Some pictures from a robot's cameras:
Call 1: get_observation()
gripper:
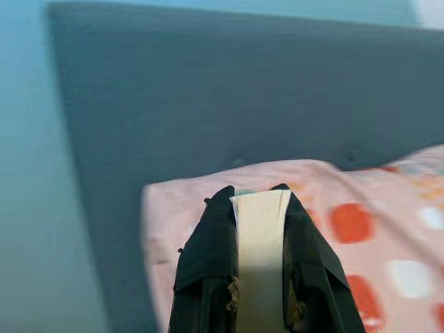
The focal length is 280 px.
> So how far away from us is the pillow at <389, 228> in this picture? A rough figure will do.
36cm
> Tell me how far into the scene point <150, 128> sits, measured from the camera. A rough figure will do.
36cm
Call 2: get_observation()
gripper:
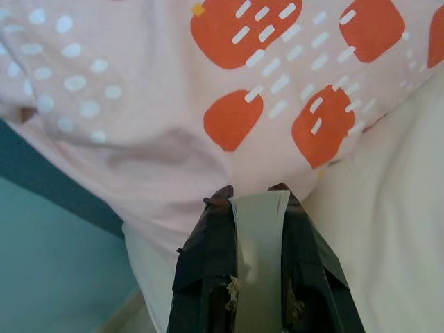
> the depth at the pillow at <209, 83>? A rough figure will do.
19cm
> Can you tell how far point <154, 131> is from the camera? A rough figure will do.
19cm
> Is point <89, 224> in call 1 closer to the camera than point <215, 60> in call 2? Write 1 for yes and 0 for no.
0
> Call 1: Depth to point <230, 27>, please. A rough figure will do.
35cm
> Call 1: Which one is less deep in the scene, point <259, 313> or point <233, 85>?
point <259, 313>
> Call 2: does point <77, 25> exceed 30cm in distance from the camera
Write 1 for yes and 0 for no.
0
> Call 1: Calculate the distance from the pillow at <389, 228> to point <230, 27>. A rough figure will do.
32cm
